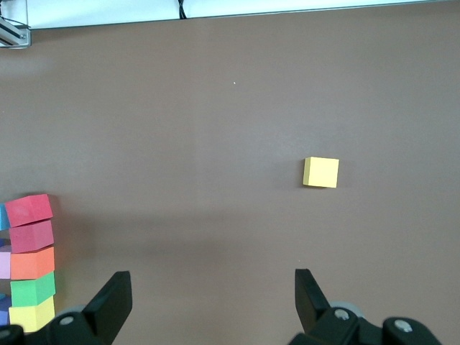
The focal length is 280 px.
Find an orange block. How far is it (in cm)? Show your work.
Location: (31, 265)
Opposite edges: (30, 251), (35, 278)
Span in pixels = √((35 − 30)² + (278 − 251)²) = 27 px
Physical span ≈ 6.4 cm
Depth = focal length × physical span ÷ span in pixels = 280 × 6.4 ÷ 27 = 66.4 cm
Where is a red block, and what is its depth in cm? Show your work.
Location: (31, 208)
Opposite edges: (25, 197), (31, 222)
Span in pixels = √((31 − 25)² + (222 − 197)²) = 26 px
Physical span ≈ 5.9 cm
Depth = focal length × physical span ÷ span in pixels = 280 × 5.9 ÷ 26 = 63.5 cm
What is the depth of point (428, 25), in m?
0.639
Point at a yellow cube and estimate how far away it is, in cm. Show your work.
Location: (320, 172)
Opposite edges: (319, 186), (322, 157)
Span in pixels = √((322 − 319)² + (186 − 157)²) = 29 px
Physical span ≈ 6.4 cm
Depth = focal length × physical span ÷ span in pixels = 280 × 6.4 ÷ 29 = 61.8 cm
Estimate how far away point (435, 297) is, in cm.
64.4
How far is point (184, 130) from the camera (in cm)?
67.4
